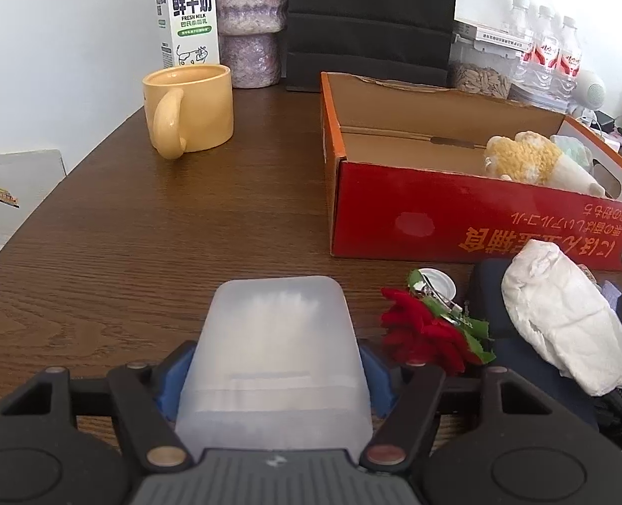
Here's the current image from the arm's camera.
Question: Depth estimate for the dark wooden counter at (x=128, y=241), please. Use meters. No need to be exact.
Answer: 0.25

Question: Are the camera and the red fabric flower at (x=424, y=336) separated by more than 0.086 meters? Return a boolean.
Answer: True

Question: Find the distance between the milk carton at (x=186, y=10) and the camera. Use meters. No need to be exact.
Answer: 0.42

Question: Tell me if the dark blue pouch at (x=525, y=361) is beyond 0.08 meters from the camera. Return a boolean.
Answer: True

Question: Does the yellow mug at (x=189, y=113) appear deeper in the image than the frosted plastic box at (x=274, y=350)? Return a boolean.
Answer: True

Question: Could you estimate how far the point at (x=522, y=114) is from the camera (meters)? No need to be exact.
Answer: 0.39

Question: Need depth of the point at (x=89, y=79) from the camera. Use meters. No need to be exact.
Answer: 0.63

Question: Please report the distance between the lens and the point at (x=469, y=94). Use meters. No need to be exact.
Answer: 0.38

